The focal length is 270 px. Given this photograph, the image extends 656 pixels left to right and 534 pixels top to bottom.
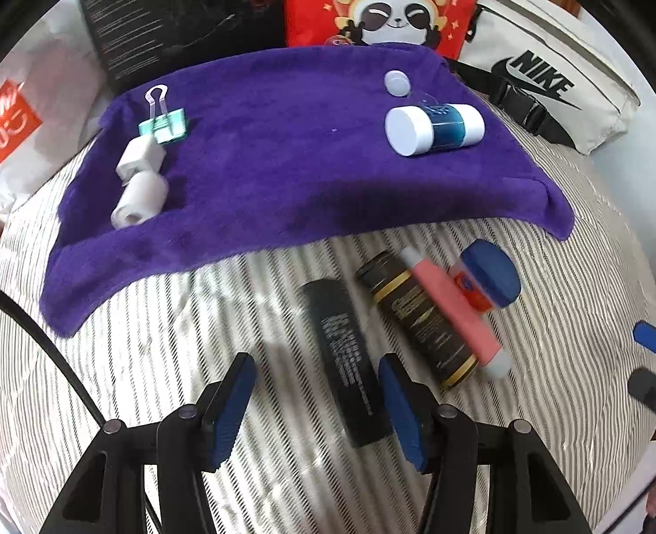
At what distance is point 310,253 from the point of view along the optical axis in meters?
0.15

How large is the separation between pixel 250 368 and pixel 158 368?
5.8 centimetres

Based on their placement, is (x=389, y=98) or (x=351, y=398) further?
(x=389, y=98)

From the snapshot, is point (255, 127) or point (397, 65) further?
point (397, 65)

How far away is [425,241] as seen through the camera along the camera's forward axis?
153mm

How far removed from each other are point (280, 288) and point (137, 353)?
90mm

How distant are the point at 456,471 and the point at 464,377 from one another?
0.245ft

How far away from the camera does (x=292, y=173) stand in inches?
6.48

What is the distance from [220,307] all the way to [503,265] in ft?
0.47

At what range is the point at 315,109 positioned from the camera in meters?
0.20

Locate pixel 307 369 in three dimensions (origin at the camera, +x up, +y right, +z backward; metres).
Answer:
(-0.048, -0.009, -0.121)

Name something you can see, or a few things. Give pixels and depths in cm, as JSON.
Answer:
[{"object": "green binder clip", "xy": [164, 122], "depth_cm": 17.1}, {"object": "blue-and-white bottle", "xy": [435, 129], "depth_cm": 15.5}, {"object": "black tube", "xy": [347, 363], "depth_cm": 11.3}, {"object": "pink tube", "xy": [452, 310], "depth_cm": 12.5}, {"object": "white roll", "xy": [142, 199], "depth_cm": 12.3}, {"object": "small white cap", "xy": [397, 83], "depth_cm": 20.7}]

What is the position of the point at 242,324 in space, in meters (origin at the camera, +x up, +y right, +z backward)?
(-0.028, -0.043, -0.128)

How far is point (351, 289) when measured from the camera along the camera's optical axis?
13.8cm

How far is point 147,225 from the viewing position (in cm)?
10.7

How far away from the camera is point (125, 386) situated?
0.11 m

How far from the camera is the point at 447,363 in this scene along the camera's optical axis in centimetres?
11.5

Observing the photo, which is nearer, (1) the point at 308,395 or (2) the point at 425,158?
(1) the point at 308,395
